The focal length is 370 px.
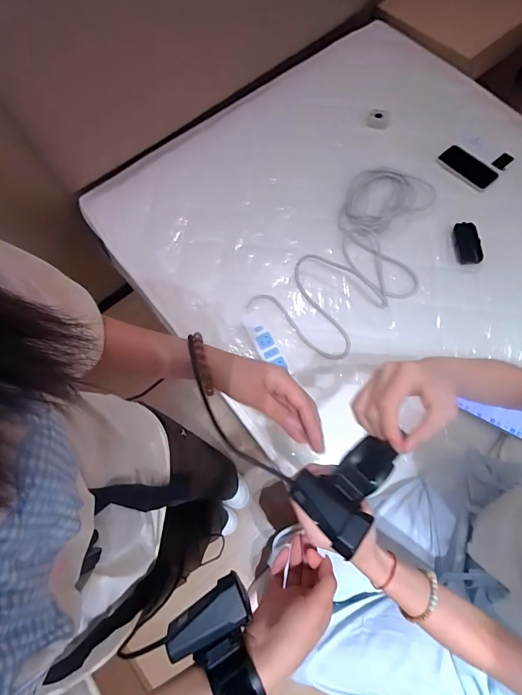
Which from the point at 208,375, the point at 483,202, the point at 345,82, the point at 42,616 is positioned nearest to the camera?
the point at 42,616

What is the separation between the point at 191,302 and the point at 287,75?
0.94 metres

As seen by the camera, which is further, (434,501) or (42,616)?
(434,501)

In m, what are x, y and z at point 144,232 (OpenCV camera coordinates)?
(-0.323, -0.321, 1.018)

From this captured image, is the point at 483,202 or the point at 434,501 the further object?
the point at 483,202

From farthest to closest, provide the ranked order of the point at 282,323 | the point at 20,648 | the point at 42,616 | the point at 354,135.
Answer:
the point at 354,135 > the point at 282,323 > the point at 42,616 > the point at 20,648

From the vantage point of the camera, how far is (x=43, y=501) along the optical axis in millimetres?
221

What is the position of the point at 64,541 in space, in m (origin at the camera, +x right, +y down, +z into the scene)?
(-0.140, 0.138, 0.260)

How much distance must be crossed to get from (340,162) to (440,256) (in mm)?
402

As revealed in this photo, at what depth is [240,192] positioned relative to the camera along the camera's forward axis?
1.04 meters

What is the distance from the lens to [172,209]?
1028 mm

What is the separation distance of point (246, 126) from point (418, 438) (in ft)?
3.77

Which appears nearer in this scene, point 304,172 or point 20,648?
point 20,648

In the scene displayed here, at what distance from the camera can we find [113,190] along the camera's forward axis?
106.7 cm

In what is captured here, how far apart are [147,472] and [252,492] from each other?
2.525ft

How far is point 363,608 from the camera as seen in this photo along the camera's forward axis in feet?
2.15

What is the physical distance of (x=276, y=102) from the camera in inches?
44.72

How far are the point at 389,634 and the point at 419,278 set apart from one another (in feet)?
2.39

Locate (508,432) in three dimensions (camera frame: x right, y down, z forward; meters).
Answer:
(0.498, 0.171, 0.736)

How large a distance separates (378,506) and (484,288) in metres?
0.60

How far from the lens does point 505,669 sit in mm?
392

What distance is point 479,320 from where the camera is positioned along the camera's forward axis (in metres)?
0.90

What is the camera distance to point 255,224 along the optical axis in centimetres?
99.0
